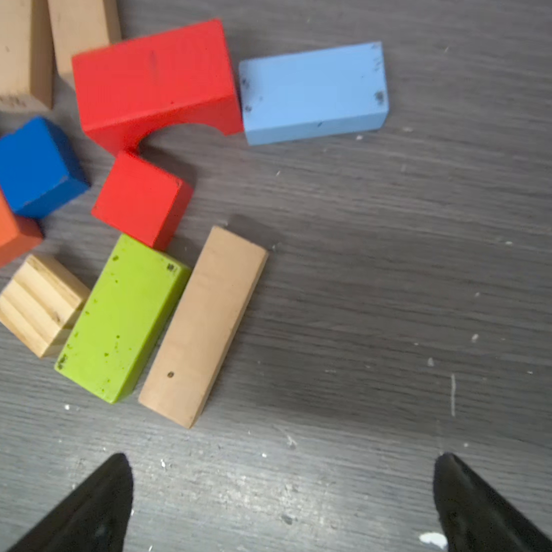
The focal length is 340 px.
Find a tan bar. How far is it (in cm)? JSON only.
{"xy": [202, 328], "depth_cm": 13.4}
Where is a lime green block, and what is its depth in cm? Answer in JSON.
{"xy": [122, 317], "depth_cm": 13.7}
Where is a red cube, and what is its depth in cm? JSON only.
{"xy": [142, 200], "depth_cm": 13.9}
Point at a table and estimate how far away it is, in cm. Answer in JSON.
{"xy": [551, 234], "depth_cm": 14.0}
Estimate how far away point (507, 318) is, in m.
0.140
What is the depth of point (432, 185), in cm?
14.5
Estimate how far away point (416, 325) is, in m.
0.142
